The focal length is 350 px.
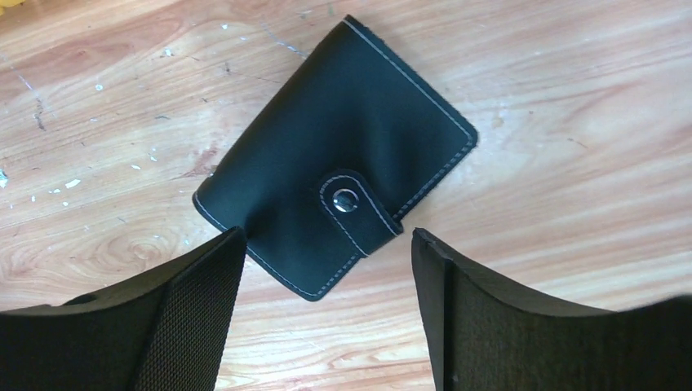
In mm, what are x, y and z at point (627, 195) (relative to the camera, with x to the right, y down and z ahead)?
(128, 1, 156)

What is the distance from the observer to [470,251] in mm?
171

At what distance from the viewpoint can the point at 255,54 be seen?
154 millimetres

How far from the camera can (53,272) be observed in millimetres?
198

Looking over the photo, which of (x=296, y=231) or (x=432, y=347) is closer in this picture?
(x=432, y=347)

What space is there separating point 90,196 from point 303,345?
0.457ft

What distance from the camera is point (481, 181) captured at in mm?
160

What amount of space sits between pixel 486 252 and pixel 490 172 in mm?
40

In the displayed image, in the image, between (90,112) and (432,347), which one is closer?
(432,347)

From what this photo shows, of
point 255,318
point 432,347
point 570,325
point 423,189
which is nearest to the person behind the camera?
point 570,325

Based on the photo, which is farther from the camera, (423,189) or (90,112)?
(90,112)

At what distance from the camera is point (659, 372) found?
3.9cm

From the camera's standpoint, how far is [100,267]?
19.4 cm

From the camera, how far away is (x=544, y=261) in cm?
16.9

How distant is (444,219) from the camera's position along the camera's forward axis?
0.17 metres

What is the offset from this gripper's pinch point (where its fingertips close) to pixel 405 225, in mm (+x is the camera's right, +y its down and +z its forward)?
(36, -4, 20)

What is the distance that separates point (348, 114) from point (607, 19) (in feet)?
0.36

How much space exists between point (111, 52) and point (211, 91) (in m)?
0.05

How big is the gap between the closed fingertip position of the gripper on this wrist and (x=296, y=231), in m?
0.01

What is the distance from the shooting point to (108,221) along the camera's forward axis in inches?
7.29

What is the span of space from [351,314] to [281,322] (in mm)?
40

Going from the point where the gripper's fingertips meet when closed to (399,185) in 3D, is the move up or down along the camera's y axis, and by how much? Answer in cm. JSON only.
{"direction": "up", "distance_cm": 2.3}

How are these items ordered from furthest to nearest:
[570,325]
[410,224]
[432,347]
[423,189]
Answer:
[410,224] > [423,189] > [432,347] > [570,325]

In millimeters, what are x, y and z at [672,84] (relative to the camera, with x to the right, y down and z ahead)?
(134, -44, 142)

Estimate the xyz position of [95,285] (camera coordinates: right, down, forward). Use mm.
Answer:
(-141, 53, 198)

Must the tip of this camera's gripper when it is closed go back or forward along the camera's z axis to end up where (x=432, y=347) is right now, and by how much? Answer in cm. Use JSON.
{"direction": "back", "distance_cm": 3.1}

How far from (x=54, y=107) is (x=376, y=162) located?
0.16m
